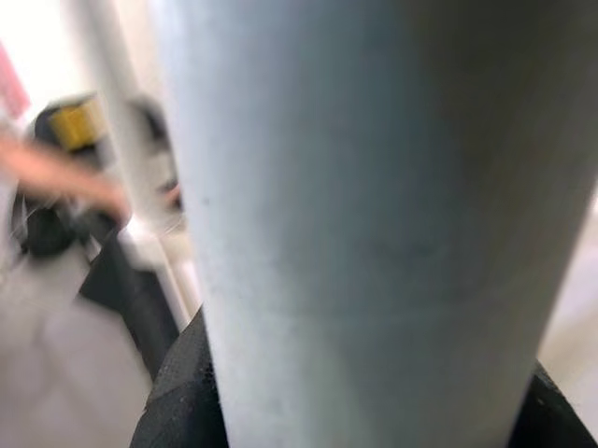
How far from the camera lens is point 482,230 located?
0.047 meters

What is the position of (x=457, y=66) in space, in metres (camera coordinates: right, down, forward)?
(0.017, -0.016, 0.039)

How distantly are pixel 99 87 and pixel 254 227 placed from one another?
0.292m

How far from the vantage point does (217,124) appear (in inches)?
1.88

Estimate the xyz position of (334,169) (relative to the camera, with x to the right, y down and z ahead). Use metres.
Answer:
(0.004, -0.006, 0.044)

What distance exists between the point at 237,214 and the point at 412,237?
23 mm

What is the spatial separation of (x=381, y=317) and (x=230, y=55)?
3.8 centimetres

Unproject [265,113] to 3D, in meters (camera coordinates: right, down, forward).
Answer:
(-0.004, -0.013, 0.044)

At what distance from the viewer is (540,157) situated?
4.6cm

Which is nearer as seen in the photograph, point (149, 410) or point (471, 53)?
point (471, 53)

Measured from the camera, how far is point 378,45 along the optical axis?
1.53 inches

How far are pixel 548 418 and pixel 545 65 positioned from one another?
56mm

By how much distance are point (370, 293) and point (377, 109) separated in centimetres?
2.3

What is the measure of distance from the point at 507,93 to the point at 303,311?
0.036 metres

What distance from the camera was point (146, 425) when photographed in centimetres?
5.8

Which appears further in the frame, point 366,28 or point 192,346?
point 192,346

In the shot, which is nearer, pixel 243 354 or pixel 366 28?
pixel 366 28

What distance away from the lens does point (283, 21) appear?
0.040 meters

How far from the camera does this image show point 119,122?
0.300 meters

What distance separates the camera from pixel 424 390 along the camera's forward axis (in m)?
0.056

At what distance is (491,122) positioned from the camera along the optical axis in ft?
0.137
